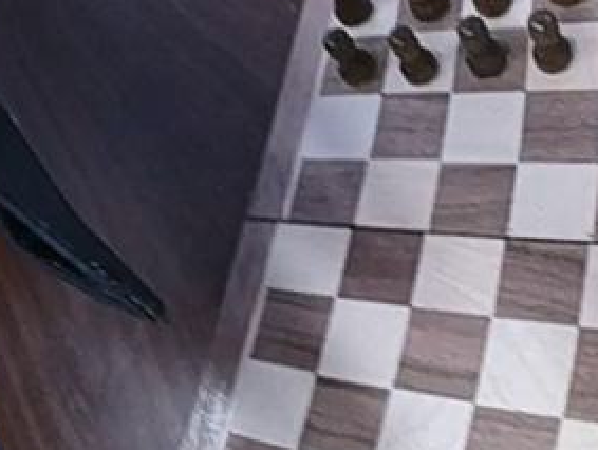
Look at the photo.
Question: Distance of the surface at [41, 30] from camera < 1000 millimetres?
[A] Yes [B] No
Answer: A

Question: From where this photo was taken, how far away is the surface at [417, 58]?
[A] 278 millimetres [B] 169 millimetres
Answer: A

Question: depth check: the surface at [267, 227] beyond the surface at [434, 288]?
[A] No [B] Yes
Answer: B

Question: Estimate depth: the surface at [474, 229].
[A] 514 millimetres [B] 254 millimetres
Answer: B

